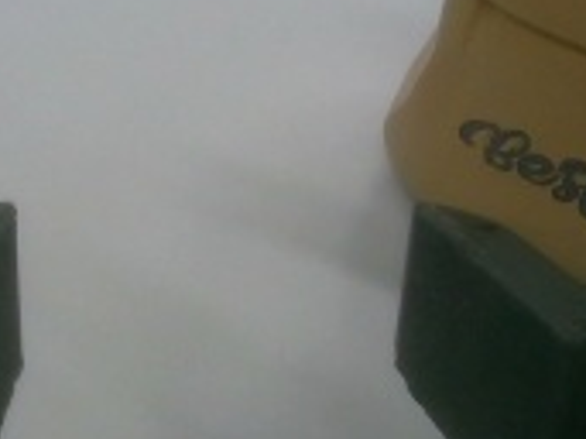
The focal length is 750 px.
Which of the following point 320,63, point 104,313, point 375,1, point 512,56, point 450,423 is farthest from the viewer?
point 375,1

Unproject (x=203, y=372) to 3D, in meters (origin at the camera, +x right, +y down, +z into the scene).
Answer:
(-0.019, 0.033, 0.159)

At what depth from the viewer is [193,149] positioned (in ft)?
0.675

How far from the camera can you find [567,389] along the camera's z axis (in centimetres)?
7.5

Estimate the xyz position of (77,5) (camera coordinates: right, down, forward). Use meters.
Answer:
(-0.076, -0.076, 0.254)

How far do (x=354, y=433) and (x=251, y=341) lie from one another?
0.029m

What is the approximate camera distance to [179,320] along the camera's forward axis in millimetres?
168

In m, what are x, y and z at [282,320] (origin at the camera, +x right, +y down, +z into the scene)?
(-0.003, 0.023, 0.169)

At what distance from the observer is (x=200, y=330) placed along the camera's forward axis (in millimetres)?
166

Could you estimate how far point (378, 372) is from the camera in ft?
0.531

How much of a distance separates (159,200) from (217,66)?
59 mm

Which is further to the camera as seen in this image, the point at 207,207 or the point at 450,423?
the point at 207,207

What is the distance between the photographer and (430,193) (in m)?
0.178

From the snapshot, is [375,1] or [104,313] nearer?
[104,313]

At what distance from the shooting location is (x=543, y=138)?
0.150 metres

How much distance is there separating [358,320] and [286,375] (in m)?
0.021

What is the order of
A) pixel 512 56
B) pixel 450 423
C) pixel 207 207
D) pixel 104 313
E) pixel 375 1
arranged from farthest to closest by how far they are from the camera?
pixel 375 1 > pixel 207 207 > pixel 104 313 > pixel 512 56 > pixel 450 423

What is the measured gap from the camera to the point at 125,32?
0.244 m

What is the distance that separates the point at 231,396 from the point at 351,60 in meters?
0.120

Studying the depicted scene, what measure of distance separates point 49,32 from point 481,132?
15.4 centimetres

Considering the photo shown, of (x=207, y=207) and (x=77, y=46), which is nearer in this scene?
(x=207, y=207)

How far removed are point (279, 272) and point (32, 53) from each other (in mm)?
120

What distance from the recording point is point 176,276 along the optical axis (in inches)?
6.93
